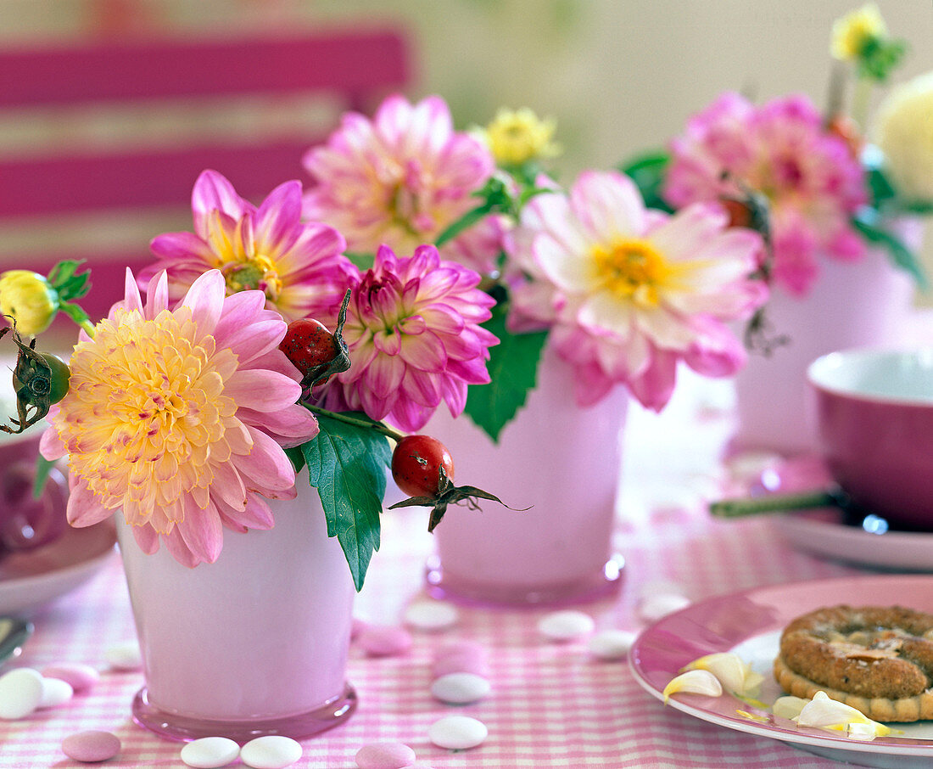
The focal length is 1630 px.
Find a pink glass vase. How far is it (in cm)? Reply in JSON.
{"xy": [244, 630], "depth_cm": 60.8}
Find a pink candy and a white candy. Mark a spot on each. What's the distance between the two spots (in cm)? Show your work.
Pink candy: pixel (91, 746), depth ≈ 61.0 cm
White candy: pixel (460, 687), depth ≈ 65.6 cm
Offset in the image plane ≈ 13.9 cm
Depth offset = 65.6 - 61.0 = 4.6 cm
Total distance = √(offset in the image plane² + depth offset²) = √(13.9² + 4.6²) = 14.6 cm
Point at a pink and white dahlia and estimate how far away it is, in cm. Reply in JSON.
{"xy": [181, 418], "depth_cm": 56.5}
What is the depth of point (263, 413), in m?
0.572
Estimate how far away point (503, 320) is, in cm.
72.8
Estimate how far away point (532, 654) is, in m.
0.704
